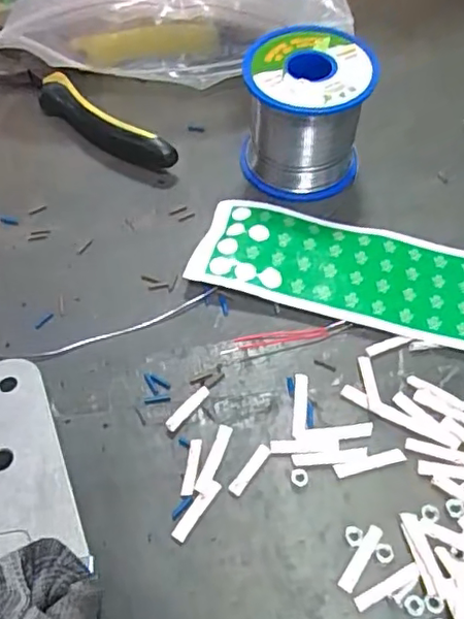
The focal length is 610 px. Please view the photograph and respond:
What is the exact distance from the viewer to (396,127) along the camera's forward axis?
36.6cm

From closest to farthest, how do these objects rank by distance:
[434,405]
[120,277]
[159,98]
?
[434,405]
[120,277]
[159,98]

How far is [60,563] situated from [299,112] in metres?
0.221

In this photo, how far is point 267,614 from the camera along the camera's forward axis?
22.7 cm

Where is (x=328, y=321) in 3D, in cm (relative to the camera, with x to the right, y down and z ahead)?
(4.5, 0.5, 29.4)

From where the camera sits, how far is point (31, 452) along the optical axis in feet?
0.793

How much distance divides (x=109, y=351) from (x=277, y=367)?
0.080 m

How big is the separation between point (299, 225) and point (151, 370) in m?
0.111

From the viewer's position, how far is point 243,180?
0.346 meters

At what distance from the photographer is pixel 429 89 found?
38.5cm

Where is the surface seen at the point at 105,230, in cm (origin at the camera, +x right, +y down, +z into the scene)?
(-6.9, -4.3, 32.5)

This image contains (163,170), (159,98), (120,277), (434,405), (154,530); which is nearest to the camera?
(154,530)

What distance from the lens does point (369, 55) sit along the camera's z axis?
30.8 cm

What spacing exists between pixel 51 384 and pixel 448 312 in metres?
0.190

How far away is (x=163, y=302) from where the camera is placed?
0.301 m

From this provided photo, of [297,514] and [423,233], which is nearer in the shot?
[297,514]

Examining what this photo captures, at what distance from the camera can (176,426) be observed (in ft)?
0.864

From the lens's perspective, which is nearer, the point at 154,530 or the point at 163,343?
the point at 154,530

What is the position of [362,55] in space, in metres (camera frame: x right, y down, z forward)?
(0.065, -0.129, 0.309)

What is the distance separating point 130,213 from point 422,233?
6.16 inches

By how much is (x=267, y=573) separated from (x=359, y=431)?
0.228 ft

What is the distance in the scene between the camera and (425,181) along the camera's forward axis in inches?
13.69

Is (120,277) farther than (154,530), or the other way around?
(120,277)
